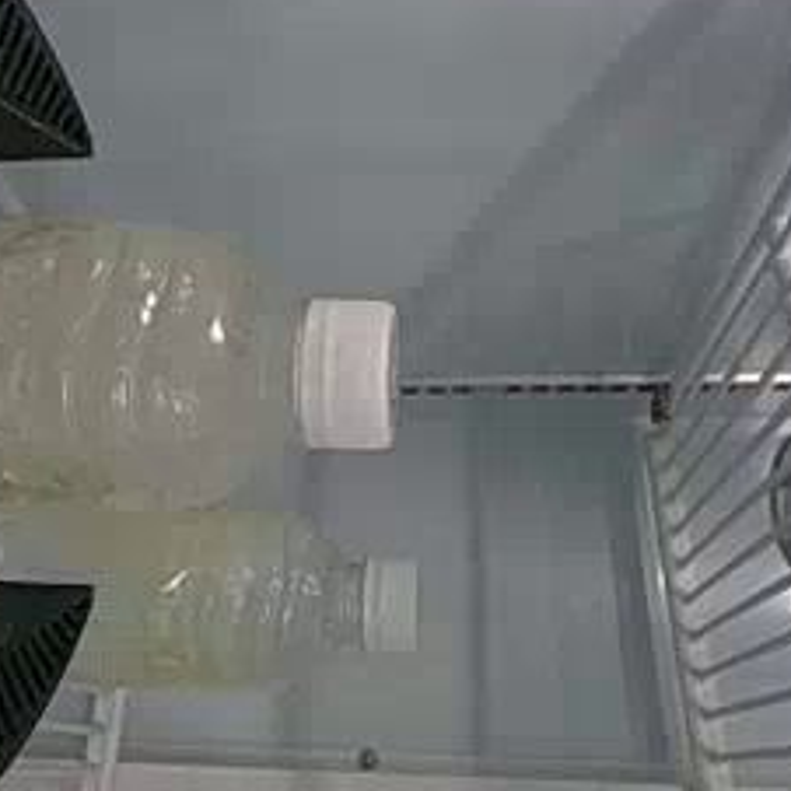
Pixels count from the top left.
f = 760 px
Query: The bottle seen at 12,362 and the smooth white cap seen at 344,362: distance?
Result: Best guess: 2.3 in.
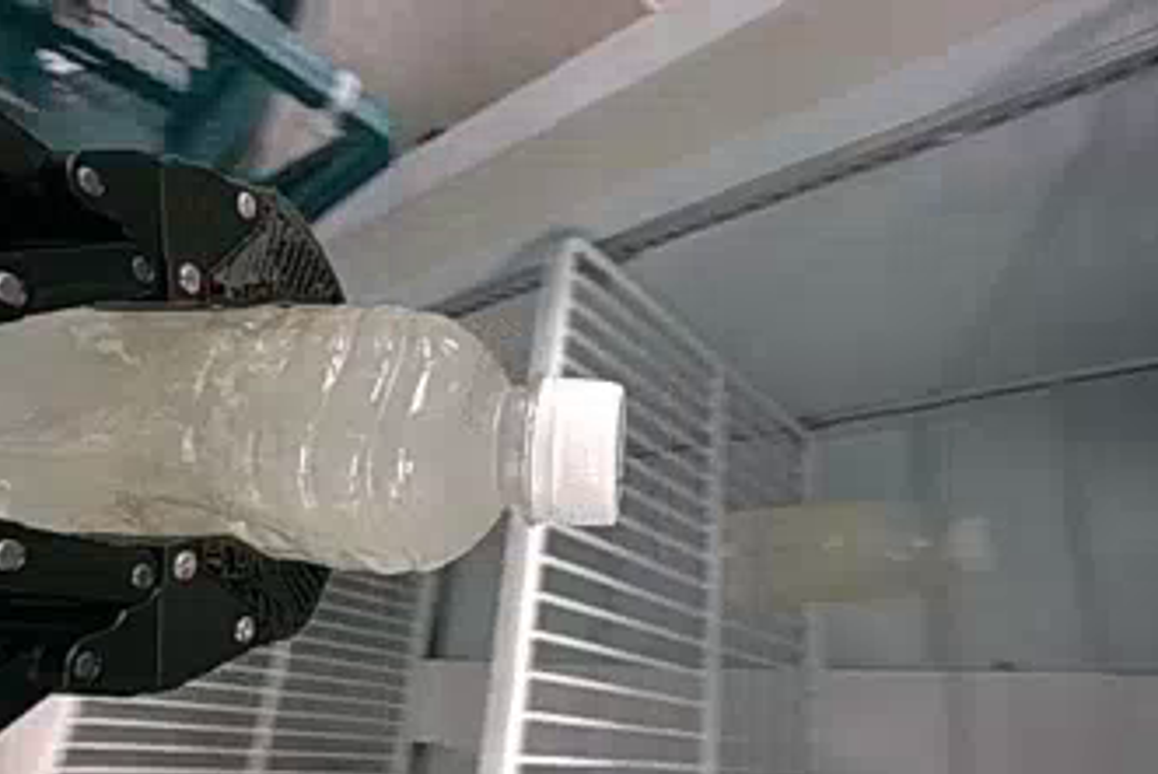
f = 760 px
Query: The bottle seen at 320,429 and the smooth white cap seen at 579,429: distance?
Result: Best guess: 1.9 in.
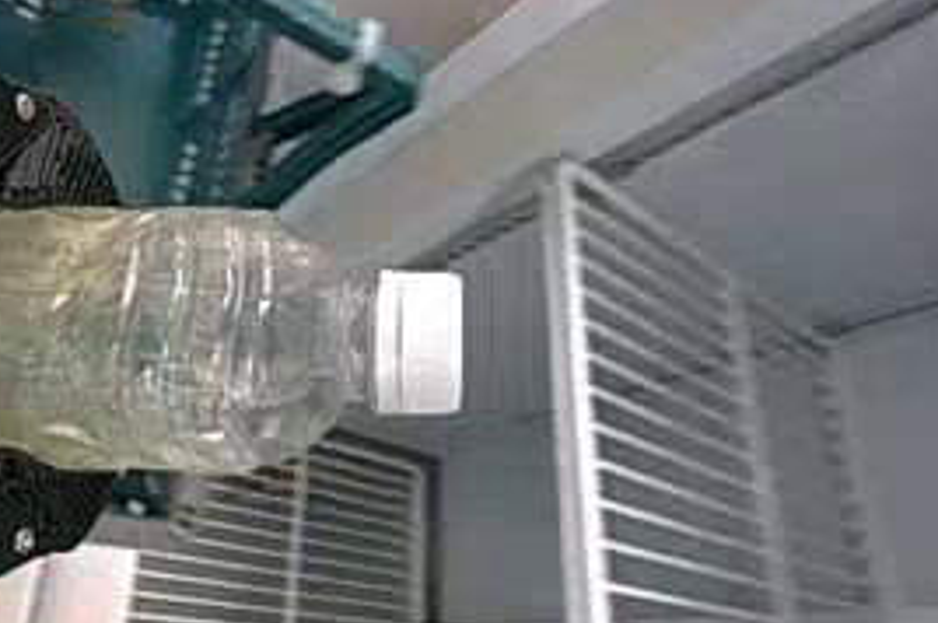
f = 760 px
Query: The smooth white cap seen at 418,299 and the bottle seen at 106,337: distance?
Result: Best guess: 2.3 in.
